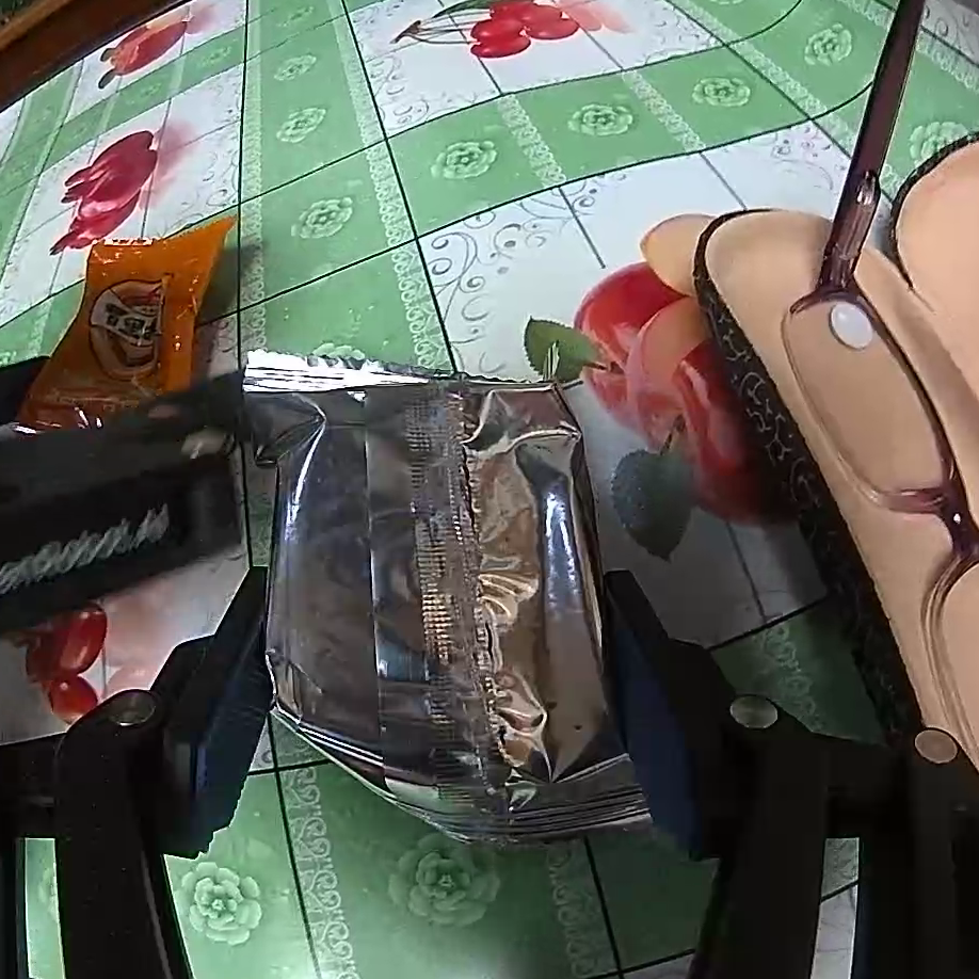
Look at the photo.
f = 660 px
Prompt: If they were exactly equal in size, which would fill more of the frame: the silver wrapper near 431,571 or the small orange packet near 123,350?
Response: the silver wrapper

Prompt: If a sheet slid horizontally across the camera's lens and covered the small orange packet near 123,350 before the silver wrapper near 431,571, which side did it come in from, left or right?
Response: left

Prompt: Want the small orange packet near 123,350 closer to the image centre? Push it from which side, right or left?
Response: left

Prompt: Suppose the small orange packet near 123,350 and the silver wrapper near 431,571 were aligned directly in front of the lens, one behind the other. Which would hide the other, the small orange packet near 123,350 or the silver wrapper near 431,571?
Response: the silver wrapper

